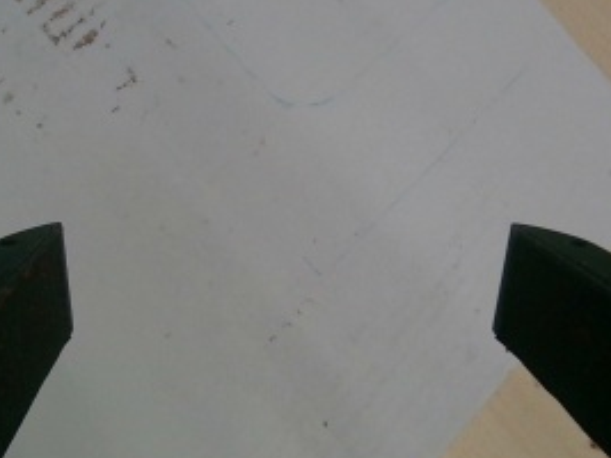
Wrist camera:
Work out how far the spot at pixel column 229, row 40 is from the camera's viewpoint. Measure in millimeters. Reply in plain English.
Measured from the camera, the spot at pixel column 229, row 40 is 293 mm away.
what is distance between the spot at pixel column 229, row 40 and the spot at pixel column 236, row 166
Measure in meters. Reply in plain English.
The spot at pixel column 229, row 40 and the spot at pixel column 236, row 166 are 0.078 m apart.
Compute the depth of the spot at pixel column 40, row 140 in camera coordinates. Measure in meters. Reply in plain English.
The range from the camera to the spot at pixel column 40, row 140 is 0.250 m.
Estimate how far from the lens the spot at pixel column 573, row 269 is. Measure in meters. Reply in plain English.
In camera coordinates, the spot at pixel column 573, row 269 has a depth of 0.085 m.
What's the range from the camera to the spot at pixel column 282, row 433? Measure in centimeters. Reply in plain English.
The range from the camera to the spot at pixel column 282, row 433 is 27.3 cm.
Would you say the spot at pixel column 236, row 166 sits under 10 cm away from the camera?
no
